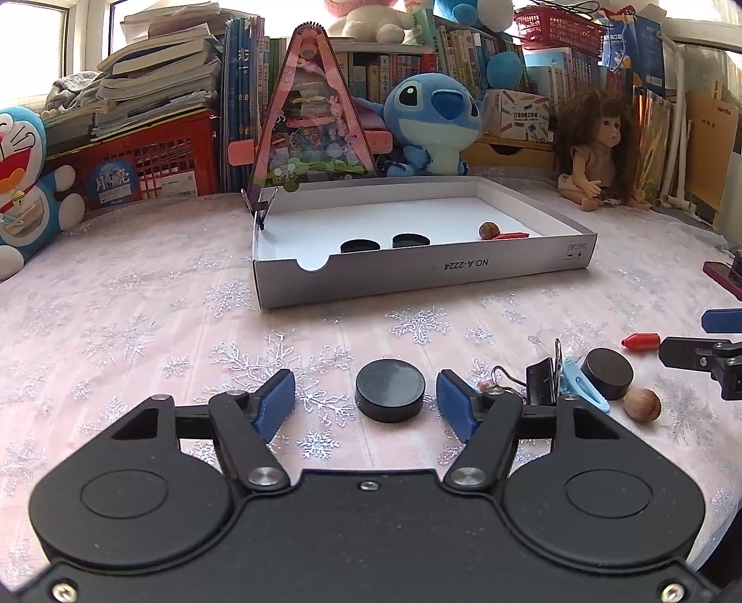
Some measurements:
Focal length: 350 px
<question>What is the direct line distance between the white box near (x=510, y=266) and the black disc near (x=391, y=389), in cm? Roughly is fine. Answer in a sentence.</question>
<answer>Taking depth into account, the white box near (x=510, y=266) and the black disc near (x=391, y=389) are 16 centimeters apart.</answer>
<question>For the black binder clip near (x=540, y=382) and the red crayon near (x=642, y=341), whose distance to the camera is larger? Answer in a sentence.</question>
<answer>Of the two, the black binder clip near (x=540, y=382) and the red crayon near (x=642, y=341), the farther is the red crayon.</answer>
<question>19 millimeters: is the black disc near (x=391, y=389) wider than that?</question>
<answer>yes</answer>
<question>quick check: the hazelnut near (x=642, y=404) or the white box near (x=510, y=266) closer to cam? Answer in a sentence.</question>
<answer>Between the hazelnut near (x=642, y=404) and the white box near (x=510, y=266), the one more in the foreground is the hazelnut.</answer>
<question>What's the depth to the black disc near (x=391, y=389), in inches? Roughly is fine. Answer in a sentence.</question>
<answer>In camera coordinates, the black disc near (x=391, y=389) has a depth of 6 inches.</answer>
